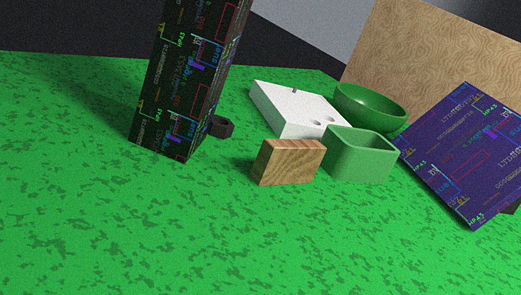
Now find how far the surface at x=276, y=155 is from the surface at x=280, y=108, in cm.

Roughly 15.3 cm

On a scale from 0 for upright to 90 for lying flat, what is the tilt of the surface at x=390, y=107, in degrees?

Roughly 8°

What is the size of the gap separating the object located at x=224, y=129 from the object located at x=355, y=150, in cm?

Roughly 9.5 cm

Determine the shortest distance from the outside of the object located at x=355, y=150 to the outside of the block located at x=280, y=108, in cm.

Roughly 1.6 cm

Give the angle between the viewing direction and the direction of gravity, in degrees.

Roughly 67°

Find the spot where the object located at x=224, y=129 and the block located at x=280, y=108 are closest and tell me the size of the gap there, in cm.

Roughly 6.6 cm

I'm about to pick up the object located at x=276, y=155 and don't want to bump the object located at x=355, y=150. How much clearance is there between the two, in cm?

Roughly 3.8 cm

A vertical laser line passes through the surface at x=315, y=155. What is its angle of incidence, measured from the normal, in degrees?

Roughly 90°

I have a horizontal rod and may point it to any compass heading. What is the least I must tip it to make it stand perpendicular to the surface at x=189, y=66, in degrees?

Roughly 0°

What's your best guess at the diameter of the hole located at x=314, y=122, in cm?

Roughly 1.6 cm

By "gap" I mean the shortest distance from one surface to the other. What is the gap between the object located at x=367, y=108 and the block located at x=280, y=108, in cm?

Roughly 0.8 cm

